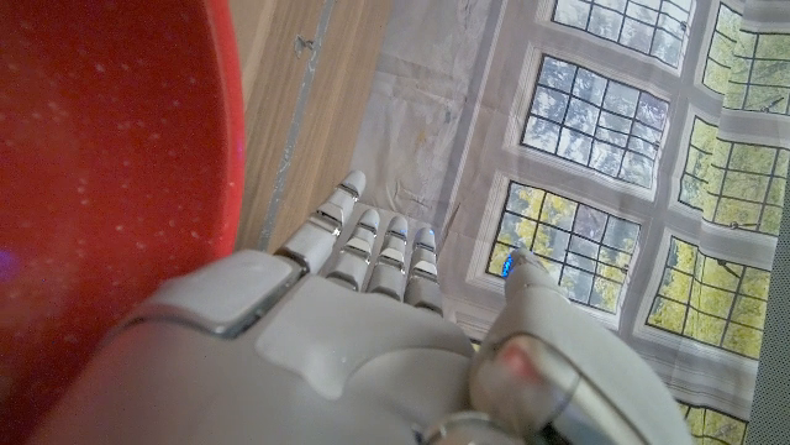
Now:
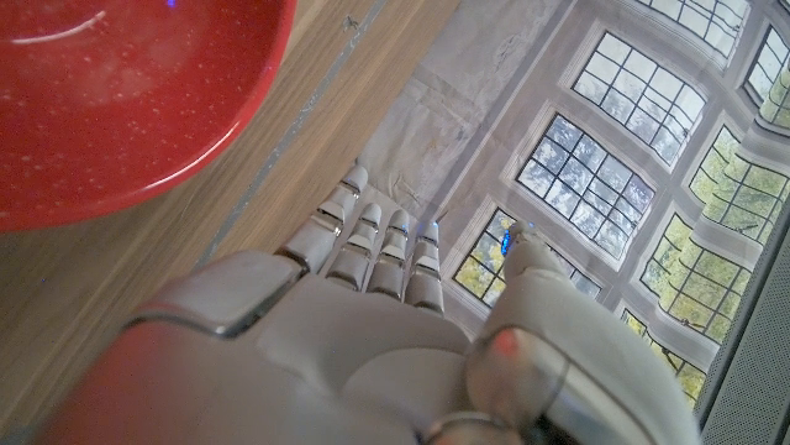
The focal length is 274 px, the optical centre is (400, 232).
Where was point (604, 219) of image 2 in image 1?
[623, 151]
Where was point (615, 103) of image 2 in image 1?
[601, 21]
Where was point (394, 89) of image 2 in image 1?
[363, 93]
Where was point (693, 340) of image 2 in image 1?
[748, 242]
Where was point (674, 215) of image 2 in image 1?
[695, 119]
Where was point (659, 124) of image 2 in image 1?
[653, 27]
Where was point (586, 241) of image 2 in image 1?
[612, 182]
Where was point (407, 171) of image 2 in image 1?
[404, 175]
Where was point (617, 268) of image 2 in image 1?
[652, 198]
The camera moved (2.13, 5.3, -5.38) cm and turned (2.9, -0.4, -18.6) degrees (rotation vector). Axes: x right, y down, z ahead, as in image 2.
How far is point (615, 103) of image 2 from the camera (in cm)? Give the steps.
Same point in image 1: (601, 21)
Lens distortion: small, but non-square pixels can throw off triangulation
Estimated depth: about 59.0 cm
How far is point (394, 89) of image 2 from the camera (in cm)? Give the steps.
Same point in image 1: (363, 93)
Lens distortion: small, but non-square pixels can throw off triangulation
Estimated depth: about 54.4 cm
